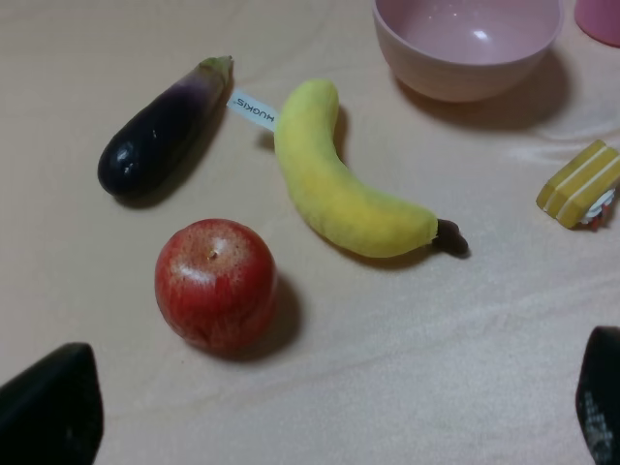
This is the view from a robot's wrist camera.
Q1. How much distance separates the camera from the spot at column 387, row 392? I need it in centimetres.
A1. 36.1 centimetres

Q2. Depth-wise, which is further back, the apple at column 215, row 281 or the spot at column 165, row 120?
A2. The spot at column 165, row 120

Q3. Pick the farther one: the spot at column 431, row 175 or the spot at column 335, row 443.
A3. The spot at column 431, row 175

